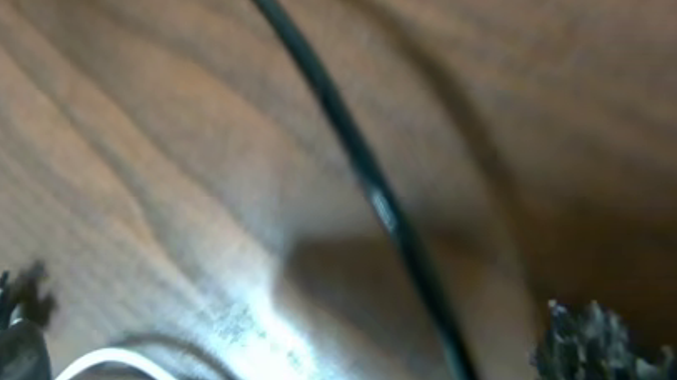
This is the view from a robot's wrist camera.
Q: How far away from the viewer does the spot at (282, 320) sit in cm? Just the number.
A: 12.8
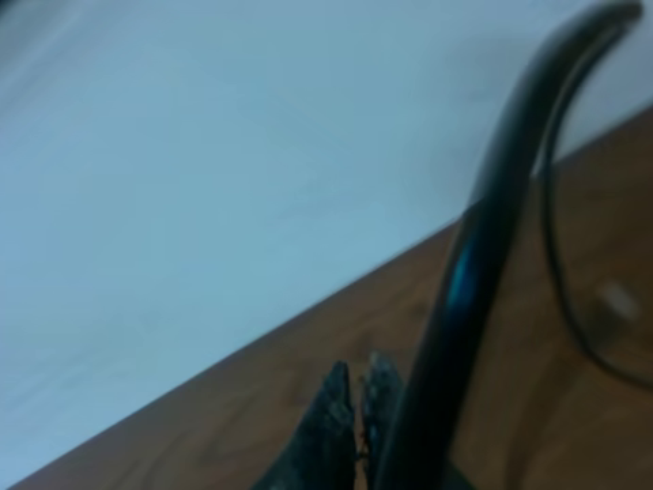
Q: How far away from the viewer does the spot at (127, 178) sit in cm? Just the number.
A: 35.2
